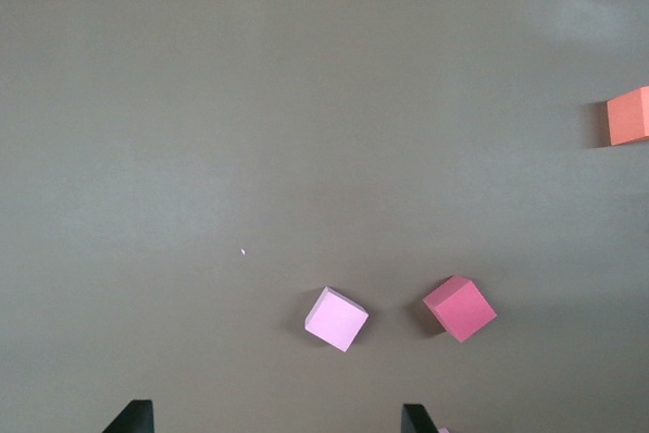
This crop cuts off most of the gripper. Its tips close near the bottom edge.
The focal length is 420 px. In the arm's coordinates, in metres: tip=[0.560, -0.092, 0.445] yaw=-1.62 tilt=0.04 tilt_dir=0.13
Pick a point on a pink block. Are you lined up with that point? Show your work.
Pink block: pixel (336, 318)
Where the gripper would land: (300, 292)
Offset right in the picture ~ 0.048 m
Offset up in the picture ~ -0.029 m
Picture right, in the arm's axes = (cos(yaw), sin(yaw)) = (cos(-1.62), sin(-1.62)) = (-0.049, -0.999)
Picture up, in the arm's axes = (-sin(yaw), cos(yaw)) = (0.999, -0.049)
Move = offset right * picture right + offset up * picture up = 0.048 * (-0.049, -0.999) + (-0.029) * (0.999, -0.049) = (-0.031, -0.047) m
New position = tip + move = (0.560, -0.092) + (-0.031, -0.047) = (0.529, -0.139) m
Length of the move = sqrt((-0.031)**2 + (-0.047)**2) = 0.056 m
Lined up (within 0.02 m)? 0.056 >= 0.02, so no
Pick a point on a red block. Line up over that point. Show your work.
Red block: pixel (460, 308)
Where the gripper would land: (300, 292)
Offset right in the picture ~ 0.212 m
Offset up in the picture ~ -0.019 m
Picture right, in the arm's axes = (cos(yaw), sin(yaw)) = (cos(-1.62), sin(-1.62)) = (-0.049, -0.999)
Picture up, in the arm's axes = (-sin(yaw), cos(yaw)) = (0.999, -0.049)
Move = offset right * picture right + offset up * picture up = 0.212 * (-0.049, -0.999) + (-0.019) * (0.999, -0.049) = (-0.029, -0.211) m
New position = tip + move = (0.560, -0.092) + (-0.029, -0.211) = (0.531, -0.303) m
Length of the move = sqrt((-0.029)**2 + (-0.211)**2) = 0.213 m
Lined up already (within 0.02 m)? 0.213 >= 0.02, so no
